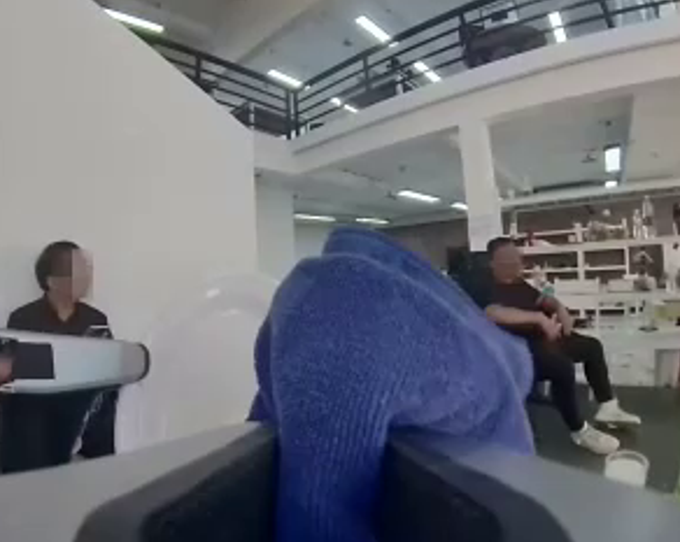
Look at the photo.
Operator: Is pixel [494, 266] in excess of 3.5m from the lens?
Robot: no
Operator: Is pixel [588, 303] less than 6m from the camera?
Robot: yes
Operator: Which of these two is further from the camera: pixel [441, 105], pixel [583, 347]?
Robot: pixel [441, 105]
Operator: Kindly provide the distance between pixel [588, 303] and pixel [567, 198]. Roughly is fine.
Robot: 0.9m
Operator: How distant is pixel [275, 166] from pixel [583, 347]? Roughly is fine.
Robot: 3.7m
